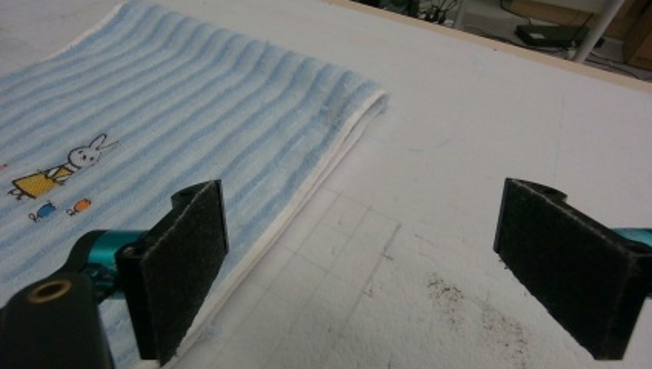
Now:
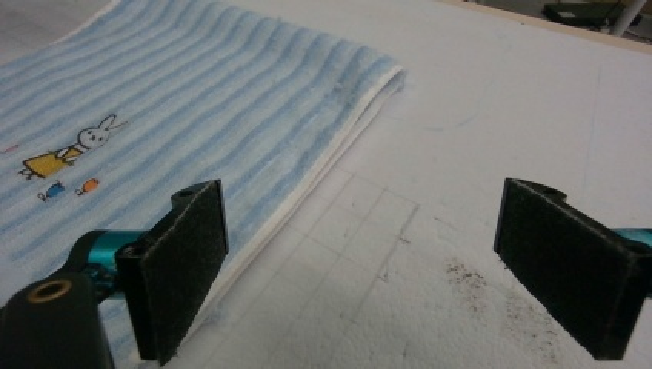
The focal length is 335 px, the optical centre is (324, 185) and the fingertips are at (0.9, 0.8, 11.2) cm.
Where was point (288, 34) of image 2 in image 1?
[276, 57]
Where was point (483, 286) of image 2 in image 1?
[461, 300]
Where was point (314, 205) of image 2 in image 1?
[302, 224]
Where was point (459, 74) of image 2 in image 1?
[437, 98]
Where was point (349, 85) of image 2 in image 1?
[334, 108]
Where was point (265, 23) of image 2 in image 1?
[253, 46]
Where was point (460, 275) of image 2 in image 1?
[439, 290]
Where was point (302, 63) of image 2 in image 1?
[289, 86]
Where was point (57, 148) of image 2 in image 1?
[47, 168]
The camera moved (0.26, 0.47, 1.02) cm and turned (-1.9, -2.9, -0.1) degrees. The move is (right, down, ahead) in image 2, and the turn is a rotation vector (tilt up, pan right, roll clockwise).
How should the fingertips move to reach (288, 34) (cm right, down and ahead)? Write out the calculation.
Match in image 1: (276, 57)
Lens distortion: small
Corrected for the turn = (276, 57) rotated by (1.9, 2.9, 0.1) degrees = (293, 45)
Parallax in y = 45 − 34 = 11 px
Pixels from centre = 45 − 185 = -140 px
Depth = (focal length × move down − pixels from centre × move ahead) ÷ parallax = (335 × 0.47 − (-140) × 1.02) ÷ 11 = (157.45 − (-142.8)) ÷ 11 = 300.25 ÷ 11 = 27.3 cm
Right of the camera = (x − centre x) × depth ÷ focal length = (288 − 324) × 27.3 ÷ 335 = -2.9 cm
Down from the camera = (y − centre y) × depth ÷ focal length = (34 − 185) × 27.3 ÷ 335 = -12.3 cm
From the fingertips = (right, down, depth) − fingertips = (-2.9, -12.3, 27.3) − (0.9, 0.8, 11.2) = (-3.8, -13.1, 16.1) cm
Between the fingers? no
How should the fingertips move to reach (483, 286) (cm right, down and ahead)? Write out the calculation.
Match in image 1: (461, 300)
Lens distortion: small
Corrected for the turn = (461, 300) rotated by (1.9, 2.9, 0.1) degrees = (479, 290)
Parallax in x = 479 − 483 = -4 px, too small to triangulate
Estimated depth ≈ 15.0 cm
Right of the camera = (x − centre x) × depth ÷ focal length = (483 − 324) × 15.0 ÷ 335 = 7.1 cm
Down from the camera = (y − centre y) × depth ÷ focal length = (286 − 185) × 15.0 ÷ 335 = 4.5 cm
From the fingertips = (right, down, depth) − fingertips = (7.1, 4.5, 15.0) − (0.9, 0.8, 11.2) = (6.2, 3.7, 3.8) cm
Between the fingers? no
